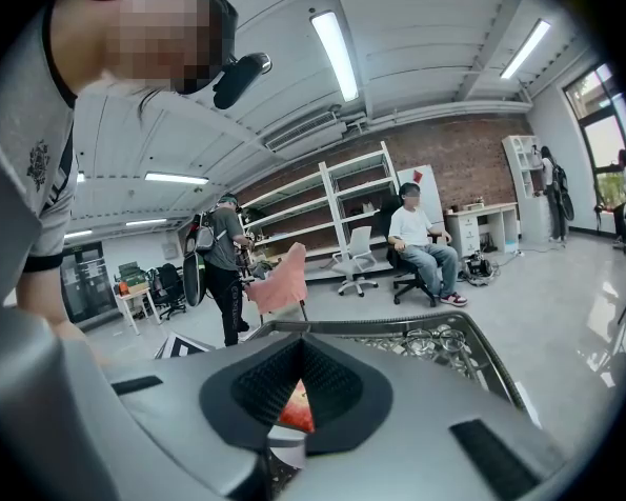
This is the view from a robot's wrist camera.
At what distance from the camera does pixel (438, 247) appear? 1255 millimeters
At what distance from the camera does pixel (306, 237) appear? 2934 millimeters
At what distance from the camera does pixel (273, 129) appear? 1900 millimeters
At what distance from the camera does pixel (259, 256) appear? 2773 millimeters
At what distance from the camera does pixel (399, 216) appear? 1426 millimeters
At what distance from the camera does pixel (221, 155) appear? 2235 millimeters
